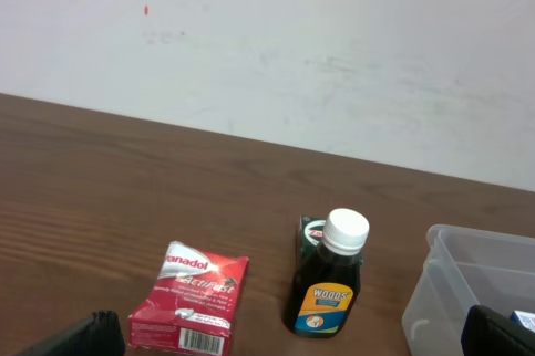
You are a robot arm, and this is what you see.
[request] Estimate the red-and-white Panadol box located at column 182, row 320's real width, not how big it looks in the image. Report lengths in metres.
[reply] 0.061 m
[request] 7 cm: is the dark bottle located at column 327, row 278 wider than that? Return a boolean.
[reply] false
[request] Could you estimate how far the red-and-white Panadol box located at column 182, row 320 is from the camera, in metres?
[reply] 0.246 m
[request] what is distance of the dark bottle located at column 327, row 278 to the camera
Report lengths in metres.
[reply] 0.259 m
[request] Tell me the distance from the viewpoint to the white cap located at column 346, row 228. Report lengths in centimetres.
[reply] 24.5 cm
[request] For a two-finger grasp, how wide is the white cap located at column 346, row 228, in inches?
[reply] 1.2 in
